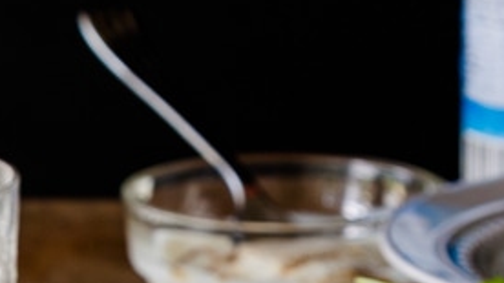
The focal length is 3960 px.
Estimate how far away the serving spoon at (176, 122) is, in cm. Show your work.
Edge pixels: (77, 21), (288, 222)
True size parallel to the image plane ≈ 10.4 cm
Apparent size = √((288 - 77)² + (222 - 21)²) = 291 px
Depth = focal length × true size / apparent size = 3960 × 10.4 / 291 = 141.5 cm
